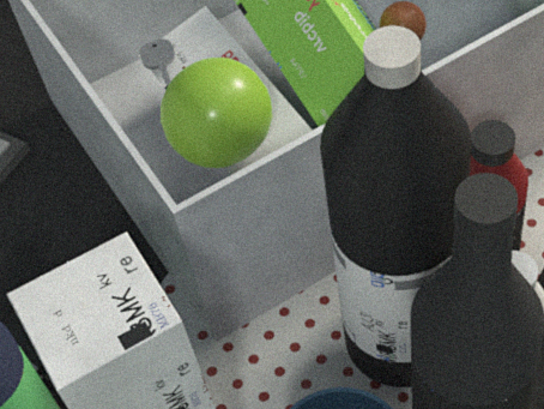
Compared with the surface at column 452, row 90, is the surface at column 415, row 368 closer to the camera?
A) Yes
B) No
A) Yes
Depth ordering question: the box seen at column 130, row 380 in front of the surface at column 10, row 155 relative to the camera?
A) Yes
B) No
A) Yes
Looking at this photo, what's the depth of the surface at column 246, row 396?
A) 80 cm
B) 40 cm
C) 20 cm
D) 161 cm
A) 80 cm
